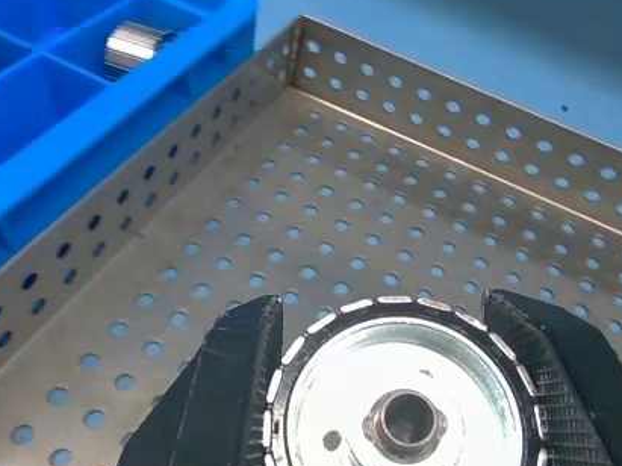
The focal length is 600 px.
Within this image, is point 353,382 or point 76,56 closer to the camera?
point 353,382

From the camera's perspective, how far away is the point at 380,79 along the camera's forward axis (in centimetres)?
30.2

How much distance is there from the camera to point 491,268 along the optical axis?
0.270 meters

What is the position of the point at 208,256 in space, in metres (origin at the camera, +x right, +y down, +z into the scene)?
(-0.042, 0.009, 0.246)

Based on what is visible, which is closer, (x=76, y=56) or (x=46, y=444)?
(x=46, y=444)

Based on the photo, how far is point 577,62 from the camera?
0.396 m

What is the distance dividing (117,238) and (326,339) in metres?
0.164

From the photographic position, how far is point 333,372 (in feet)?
0.280

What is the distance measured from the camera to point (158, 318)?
22.3 cm

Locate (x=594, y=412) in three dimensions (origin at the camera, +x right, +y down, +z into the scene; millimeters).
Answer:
(33, 21, 69)

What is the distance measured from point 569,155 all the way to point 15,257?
0.785 feet

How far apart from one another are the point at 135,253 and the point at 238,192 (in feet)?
0.183

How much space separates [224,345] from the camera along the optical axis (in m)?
0.085

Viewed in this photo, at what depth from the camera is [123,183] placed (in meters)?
0.218

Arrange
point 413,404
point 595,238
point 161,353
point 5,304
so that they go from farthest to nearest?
point 595,238, point 161,353, point 5,304, point 413,404

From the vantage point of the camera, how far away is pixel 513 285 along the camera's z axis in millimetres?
265

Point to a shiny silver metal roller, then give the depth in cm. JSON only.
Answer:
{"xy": [401, 441], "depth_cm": 7.8}

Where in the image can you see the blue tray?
(67, 109)

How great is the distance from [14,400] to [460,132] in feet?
0.748
